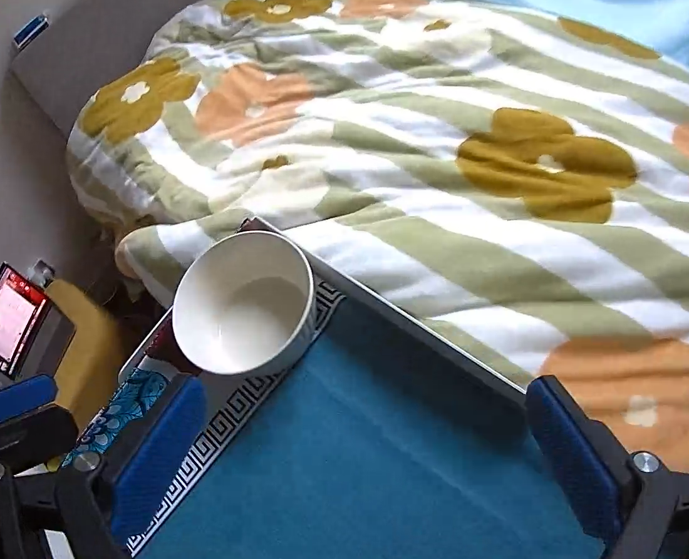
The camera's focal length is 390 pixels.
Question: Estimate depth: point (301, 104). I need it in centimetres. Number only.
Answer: 72

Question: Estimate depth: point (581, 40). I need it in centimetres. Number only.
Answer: 60

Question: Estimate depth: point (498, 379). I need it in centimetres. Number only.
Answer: 21

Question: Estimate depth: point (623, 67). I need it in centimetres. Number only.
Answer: 54

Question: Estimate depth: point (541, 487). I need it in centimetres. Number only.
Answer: 20

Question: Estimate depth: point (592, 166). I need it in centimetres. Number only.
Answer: 48

